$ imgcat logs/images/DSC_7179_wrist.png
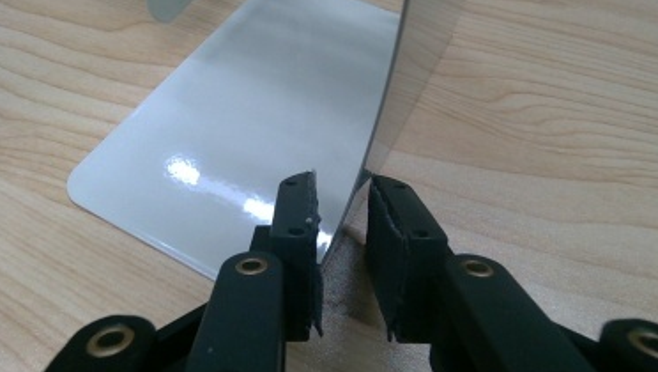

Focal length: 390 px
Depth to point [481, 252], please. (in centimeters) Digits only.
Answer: 11.5
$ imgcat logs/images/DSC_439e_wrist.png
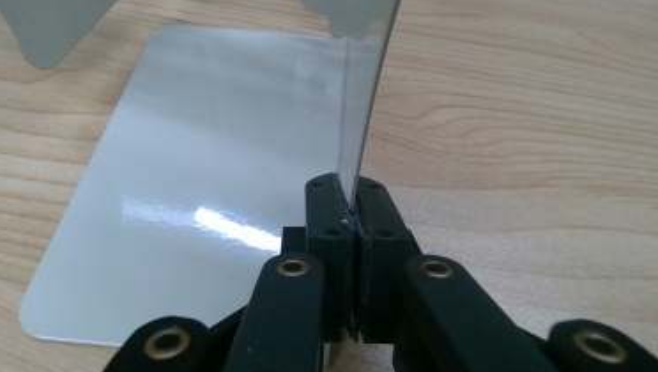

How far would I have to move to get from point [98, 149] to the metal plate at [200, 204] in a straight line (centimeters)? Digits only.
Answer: 4.6
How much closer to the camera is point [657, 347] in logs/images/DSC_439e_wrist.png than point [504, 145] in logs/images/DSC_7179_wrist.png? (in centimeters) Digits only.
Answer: 3.0
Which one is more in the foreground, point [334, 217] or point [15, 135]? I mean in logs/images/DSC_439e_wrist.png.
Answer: point [334, 217]
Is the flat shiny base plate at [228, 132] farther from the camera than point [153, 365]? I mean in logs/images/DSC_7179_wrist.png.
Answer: yes
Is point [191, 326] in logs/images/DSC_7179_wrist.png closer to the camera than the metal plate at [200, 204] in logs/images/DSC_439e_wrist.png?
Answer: yes
